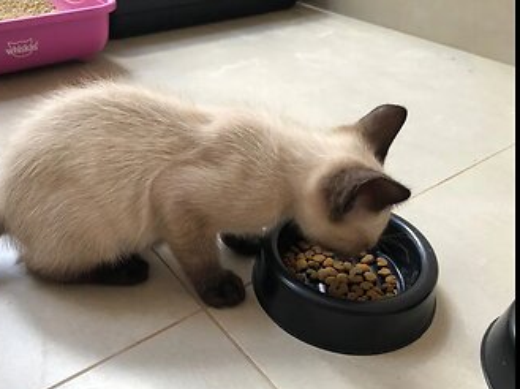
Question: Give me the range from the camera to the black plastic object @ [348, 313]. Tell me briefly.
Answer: Seen from the camera, the black plastic object @ [348, 313] lies at a depth of 69.6 cm.

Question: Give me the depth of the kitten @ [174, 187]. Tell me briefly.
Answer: The distance between the lens and the kitten @ [174, 187] is 72.2 cm.

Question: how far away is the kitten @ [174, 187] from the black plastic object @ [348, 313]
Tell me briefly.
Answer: The distance from the black plastic object @ [348, 313] to the kitten @ [174, 187] is 17.4 cm.

